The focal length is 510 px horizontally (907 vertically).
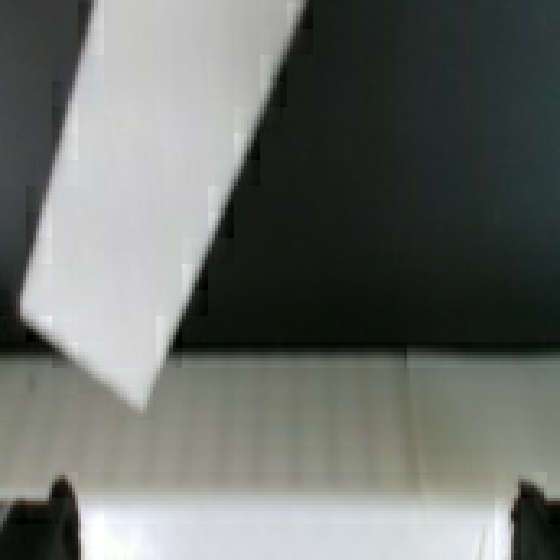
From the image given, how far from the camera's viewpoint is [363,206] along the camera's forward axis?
5.42 inches

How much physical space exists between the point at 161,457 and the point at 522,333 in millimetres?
104

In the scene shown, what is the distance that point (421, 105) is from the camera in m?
0.127

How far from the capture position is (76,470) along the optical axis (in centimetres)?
14.0

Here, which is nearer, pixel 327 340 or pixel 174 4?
pixel 174 4

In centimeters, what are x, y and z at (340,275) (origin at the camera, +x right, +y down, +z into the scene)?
(1.7, -0.1, 14.6)

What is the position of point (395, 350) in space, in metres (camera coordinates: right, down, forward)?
(0.034, 0.012, 0.154)

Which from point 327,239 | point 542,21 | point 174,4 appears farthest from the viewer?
point 327,239

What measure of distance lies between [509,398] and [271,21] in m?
0.095

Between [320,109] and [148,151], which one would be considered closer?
[148,151]

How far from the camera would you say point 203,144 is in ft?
0.328

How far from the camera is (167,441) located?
0.143m

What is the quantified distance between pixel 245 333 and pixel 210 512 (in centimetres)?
3.2

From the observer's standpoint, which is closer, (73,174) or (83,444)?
(73,174)

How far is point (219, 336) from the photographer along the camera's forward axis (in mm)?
155

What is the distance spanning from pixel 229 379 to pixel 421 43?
0.075 meters

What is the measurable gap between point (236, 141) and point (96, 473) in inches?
2.86

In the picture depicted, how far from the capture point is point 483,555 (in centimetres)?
13.6

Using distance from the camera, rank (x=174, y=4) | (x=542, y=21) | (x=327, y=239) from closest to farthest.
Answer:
(x=174, y=4), (x=542, y=21), (x=327, y=239)

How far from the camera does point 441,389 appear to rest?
0.482 feet

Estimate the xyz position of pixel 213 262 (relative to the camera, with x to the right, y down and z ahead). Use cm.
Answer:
(-1.9, -0.3, 14.6)

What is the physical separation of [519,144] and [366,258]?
4.1 centimetres

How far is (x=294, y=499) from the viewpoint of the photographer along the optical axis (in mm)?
135
